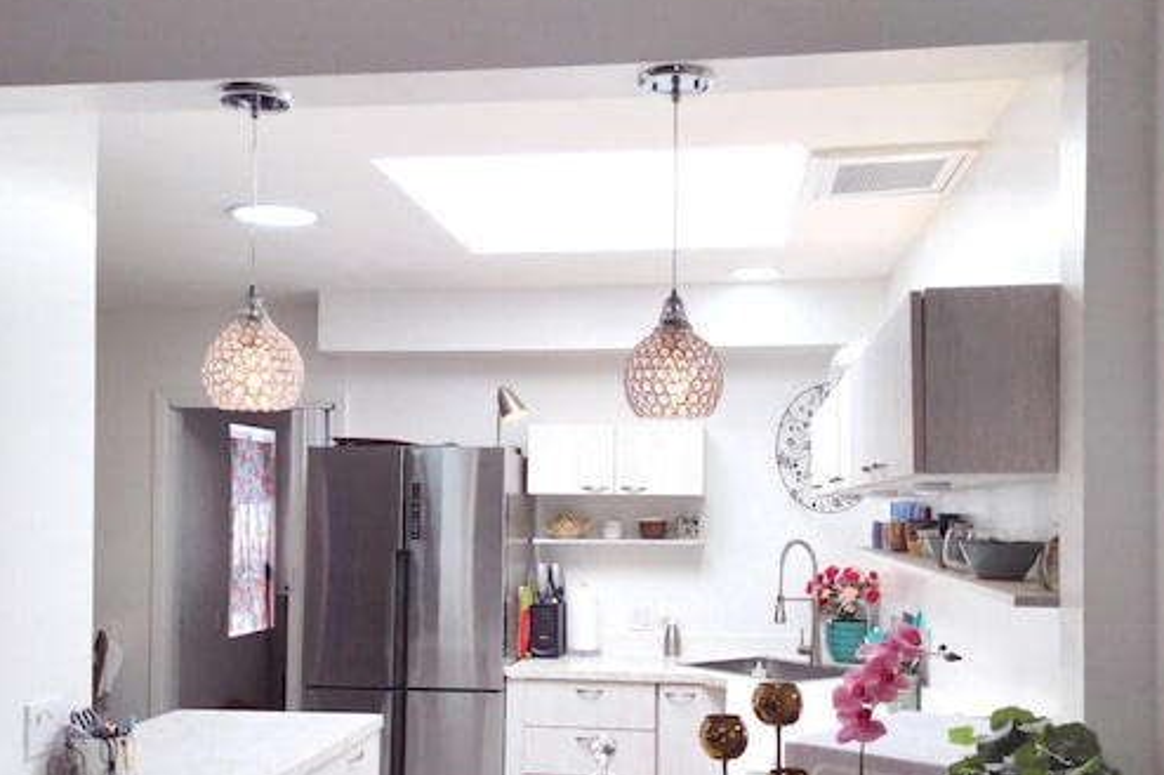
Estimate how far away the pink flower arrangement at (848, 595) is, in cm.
457.0
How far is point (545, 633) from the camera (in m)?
4.586
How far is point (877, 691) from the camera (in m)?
1.495
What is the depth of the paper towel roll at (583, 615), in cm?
473.0
